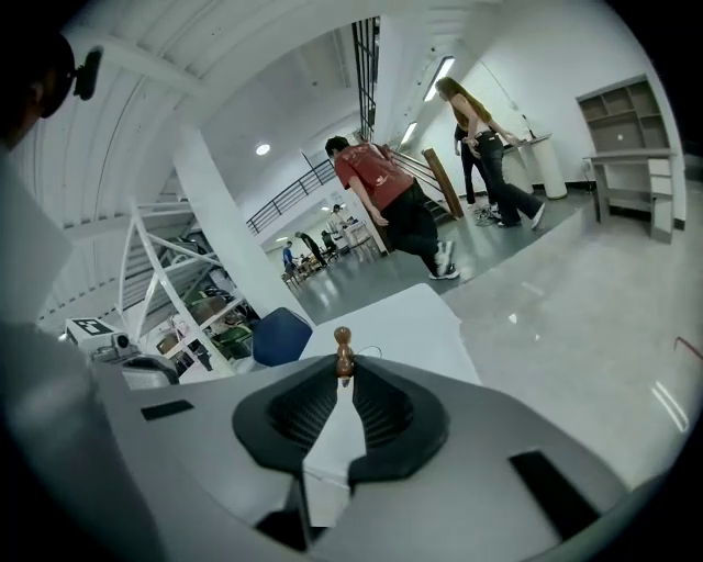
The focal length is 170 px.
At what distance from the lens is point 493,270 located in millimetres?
1032

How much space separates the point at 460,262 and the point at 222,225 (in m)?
2.01

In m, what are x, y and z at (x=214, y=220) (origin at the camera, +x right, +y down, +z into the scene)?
(-1.001, -0.420, 0.983)

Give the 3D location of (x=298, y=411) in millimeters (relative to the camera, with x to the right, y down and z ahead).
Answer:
(-26, 66, 66)

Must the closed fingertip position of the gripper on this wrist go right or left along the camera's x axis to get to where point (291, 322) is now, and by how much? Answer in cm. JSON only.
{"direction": "left", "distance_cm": 38.0}

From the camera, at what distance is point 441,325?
1.446ft

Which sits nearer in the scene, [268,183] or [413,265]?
[413,265]

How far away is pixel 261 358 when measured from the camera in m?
0.96

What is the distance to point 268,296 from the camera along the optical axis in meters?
1.18

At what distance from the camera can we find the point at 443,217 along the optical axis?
8.899ft

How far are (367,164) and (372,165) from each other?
40 mm

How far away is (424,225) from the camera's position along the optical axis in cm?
112.5

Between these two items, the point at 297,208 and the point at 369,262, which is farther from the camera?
the point at 297,208

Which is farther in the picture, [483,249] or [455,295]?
[483,249]

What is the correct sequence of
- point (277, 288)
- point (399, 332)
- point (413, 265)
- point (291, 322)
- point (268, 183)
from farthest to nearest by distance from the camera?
point (268, 183), point (413, 265), point (277, 288), point (291, 322), point (399, 332)

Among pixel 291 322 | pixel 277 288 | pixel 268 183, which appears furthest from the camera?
pixel 268 183

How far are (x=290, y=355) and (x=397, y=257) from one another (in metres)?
2.02

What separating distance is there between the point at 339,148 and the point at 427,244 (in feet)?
3.55

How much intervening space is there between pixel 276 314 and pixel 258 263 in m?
0.43

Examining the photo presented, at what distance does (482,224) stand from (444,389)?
245.5 cm

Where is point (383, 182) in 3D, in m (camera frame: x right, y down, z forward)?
(0.229, -0.651, 1.041)

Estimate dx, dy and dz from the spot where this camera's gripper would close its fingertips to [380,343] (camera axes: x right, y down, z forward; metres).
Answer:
(0.106, 0.166, 0.415)

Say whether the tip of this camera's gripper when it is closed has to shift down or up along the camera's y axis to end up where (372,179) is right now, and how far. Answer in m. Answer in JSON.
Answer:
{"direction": "up", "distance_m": 0.734}

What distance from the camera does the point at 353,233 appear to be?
3.16m

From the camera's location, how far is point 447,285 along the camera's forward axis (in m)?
1.23

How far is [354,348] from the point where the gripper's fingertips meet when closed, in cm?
50.5

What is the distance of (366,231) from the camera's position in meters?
3.05
